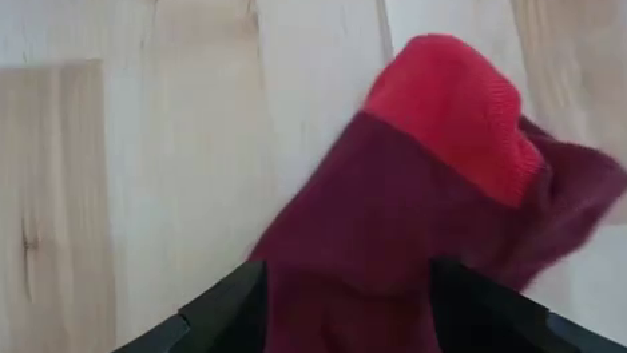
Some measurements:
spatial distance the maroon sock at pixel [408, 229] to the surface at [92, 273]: 9.5 centimetres
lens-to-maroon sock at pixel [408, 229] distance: 12.7 centimetres
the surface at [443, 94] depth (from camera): 13.4 centimetres
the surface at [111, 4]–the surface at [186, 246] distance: 8.7 centimetres
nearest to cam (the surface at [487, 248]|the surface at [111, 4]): the surface at [487, 248]
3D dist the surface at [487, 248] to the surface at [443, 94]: 4.8 centimetres
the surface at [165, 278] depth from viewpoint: 12.7 centimetres
